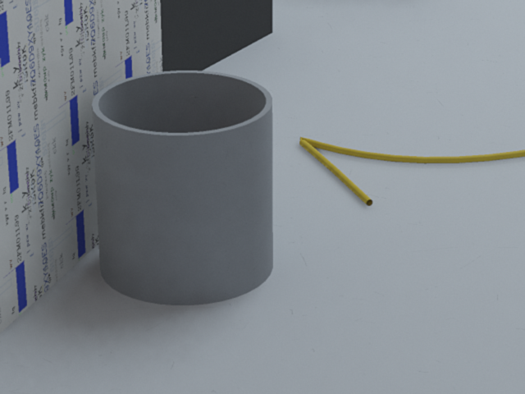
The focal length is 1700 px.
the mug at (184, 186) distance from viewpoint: 30.6 in
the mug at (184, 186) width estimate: 3.3 in
